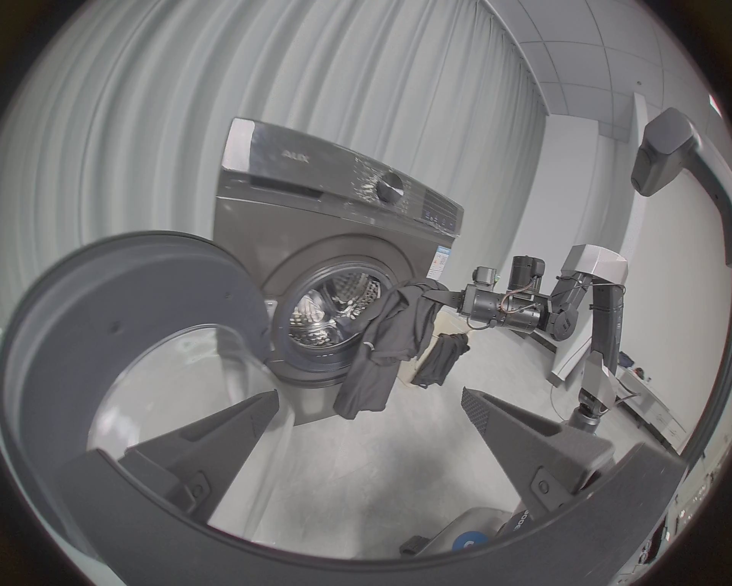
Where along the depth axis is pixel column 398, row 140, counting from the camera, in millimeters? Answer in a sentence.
The distance between the lens and pixel column 398, row 140 is 876 mm.
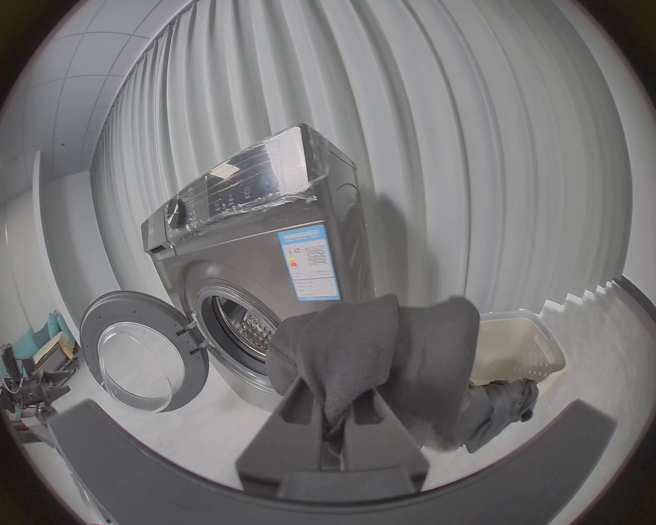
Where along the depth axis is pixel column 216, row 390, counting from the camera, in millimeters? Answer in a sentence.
The distance between the lens and pixel column 216, row 390 is 716 mm.
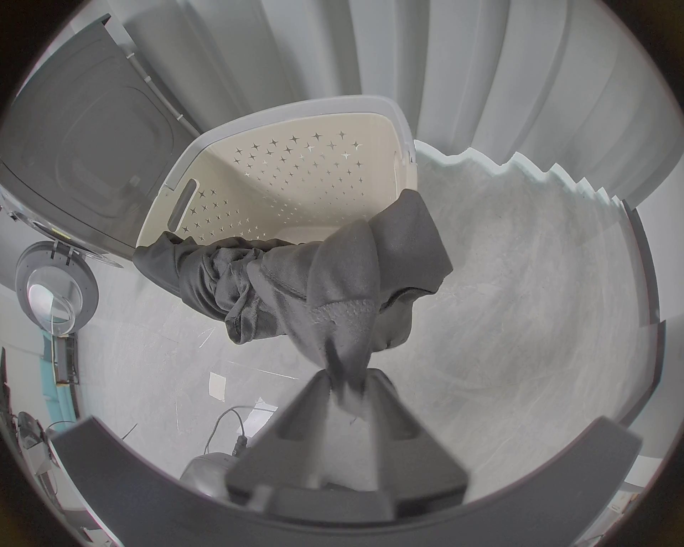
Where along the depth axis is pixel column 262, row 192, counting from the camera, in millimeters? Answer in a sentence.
The distance between the lens and pixel column 262, row 192 is 400 mm.
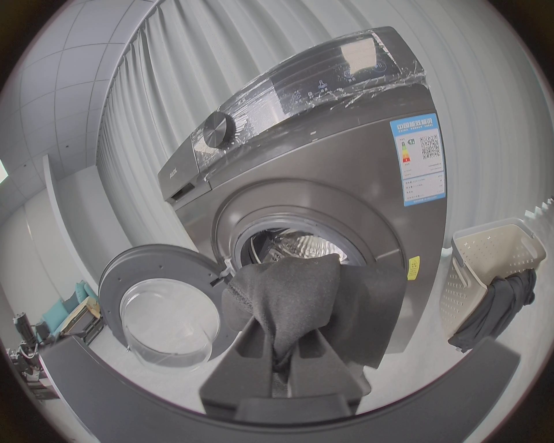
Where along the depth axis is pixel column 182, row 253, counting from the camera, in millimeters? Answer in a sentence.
The distance between the lens and pixel column 182, row 253 is 336 mm.
